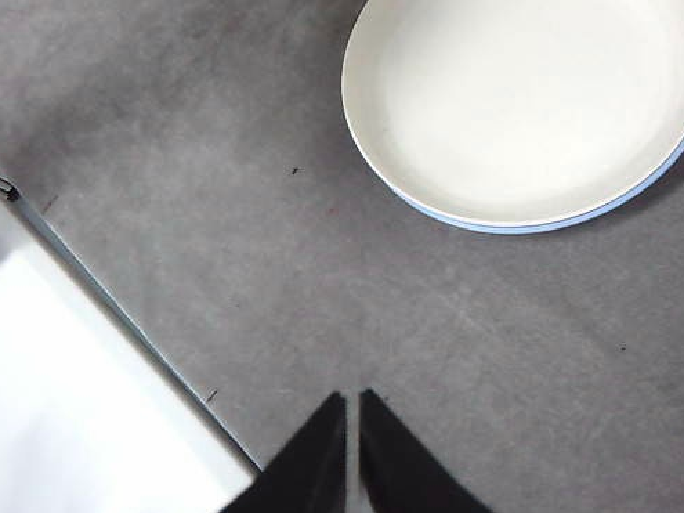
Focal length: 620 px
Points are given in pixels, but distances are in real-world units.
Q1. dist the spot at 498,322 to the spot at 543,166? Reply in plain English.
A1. My estimate is 3.7 inches.

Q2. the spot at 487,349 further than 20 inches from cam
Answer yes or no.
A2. no

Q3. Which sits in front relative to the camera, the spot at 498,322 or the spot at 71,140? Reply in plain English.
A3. The spot at 498,322.

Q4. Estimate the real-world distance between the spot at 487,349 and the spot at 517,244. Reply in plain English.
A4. Around 2.5 inches, point to point.

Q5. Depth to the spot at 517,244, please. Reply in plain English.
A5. The depth is 13.9 inches.

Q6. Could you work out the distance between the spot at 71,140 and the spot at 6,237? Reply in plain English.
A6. It comes to 3.6 inches.

